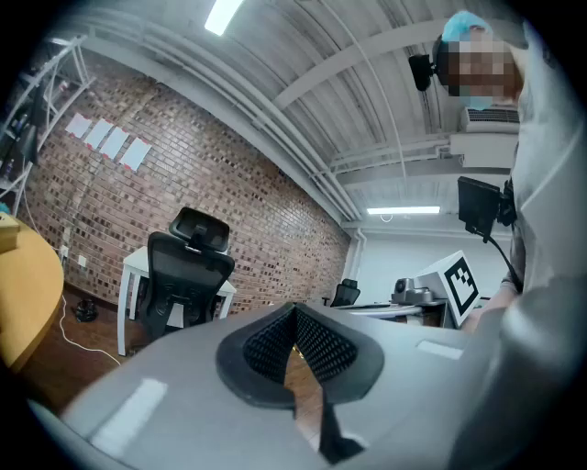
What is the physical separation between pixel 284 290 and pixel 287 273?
29.9 cm

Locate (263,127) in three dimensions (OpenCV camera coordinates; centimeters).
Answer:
(-36.7, -134.0, 144.1)

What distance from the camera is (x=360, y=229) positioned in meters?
3.018

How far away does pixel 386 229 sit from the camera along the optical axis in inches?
101.67

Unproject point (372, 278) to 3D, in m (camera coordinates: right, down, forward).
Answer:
(1.825, 1.004, 2.841)

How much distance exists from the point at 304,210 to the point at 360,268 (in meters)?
2.034

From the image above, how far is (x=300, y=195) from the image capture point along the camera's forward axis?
2.273 m

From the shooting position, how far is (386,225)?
2596 millimetres

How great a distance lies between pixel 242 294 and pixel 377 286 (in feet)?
9.092

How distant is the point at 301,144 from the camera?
181.5 centimetres

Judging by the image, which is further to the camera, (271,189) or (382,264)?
(382,264)

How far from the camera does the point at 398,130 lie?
1.218 m

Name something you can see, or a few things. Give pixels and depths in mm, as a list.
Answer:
- chair (185, 276): 673 mm

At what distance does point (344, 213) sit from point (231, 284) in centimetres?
256.5

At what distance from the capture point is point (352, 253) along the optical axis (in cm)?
352.8

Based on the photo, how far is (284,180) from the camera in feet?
6.624

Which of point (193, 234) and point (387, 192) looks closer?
point (193, 234)

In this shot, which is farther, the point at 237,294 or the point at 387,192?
the point at 387,192
